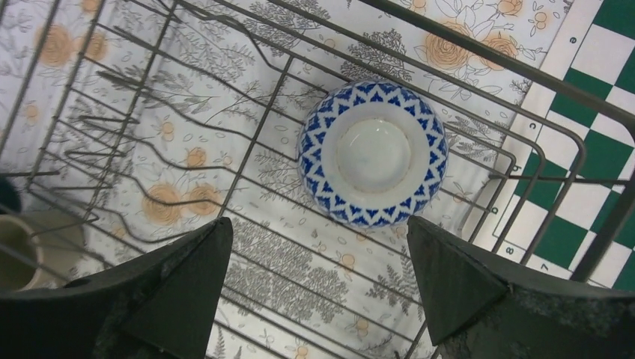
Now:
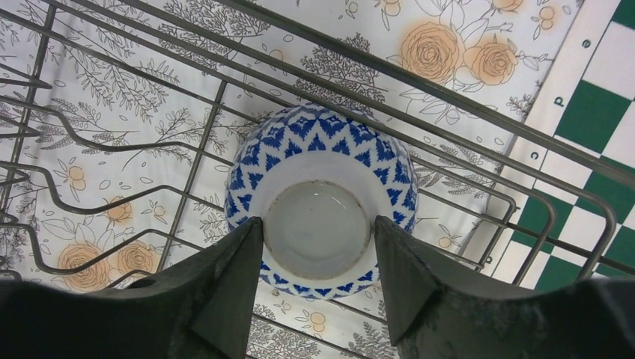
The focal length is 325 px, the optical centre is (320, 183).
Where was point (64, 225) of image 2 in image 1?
[152, 169]
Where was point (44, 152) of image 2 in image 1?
[146, 110]
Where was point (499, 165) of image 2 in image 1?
[503, 135]
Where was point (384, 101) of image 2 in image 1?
[411, 80]
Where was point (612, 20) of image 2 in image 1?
[593, 23]
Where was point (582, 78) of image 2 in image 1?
[571, 67]
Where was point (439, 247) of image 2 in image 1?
[453, 201]
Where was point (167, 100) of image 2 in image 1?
[244, 74]
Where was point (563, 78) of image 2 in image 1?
[555, 66]
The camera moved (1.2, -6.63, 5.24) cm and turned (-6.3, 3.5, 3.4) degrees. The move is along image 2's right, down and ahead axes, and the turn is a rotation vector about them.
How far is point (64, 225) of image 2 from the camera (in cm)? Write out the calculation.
Same point in image 1: (152, 169)
Lens distortion: small
Corrected for the turn = (152, 169) rotated by (6.3, -3.5, -3.4) degrees = (123, 143)
Shift in y = 143 − 225 = -82 px
Pixels from centre = 143 − 183 = -40 px
Depth = (focal length × move down − pixels from centre × move ahead) / shift = (325 × (-6.63) − (-40) × 5.24) / (-82) = (-2154.75 − (-209.6)) / (-82) = -1945.15 / (-82) = 23.7 cm
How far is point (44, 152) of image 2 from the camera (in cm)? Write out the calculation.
Same point in image 1: (146, 110)
Lens distortion: small
Corrected for the turn = (146, 110) rotated by (6.3, -3.5, -3.4) degrees = (108, 80)
Shift in y = 80 − 152 = -72 px
Pixels from centre = 80 − 183 = -103 px
Depth = (focal length × move down − pixels from centre × move ahead) / shift = (325 × (-6.63) − (-103) × 5.24) / (-72) = (-2154.75 − (-539.72)) / (-72) = -1615.03 / (-72) = 22.4 cm
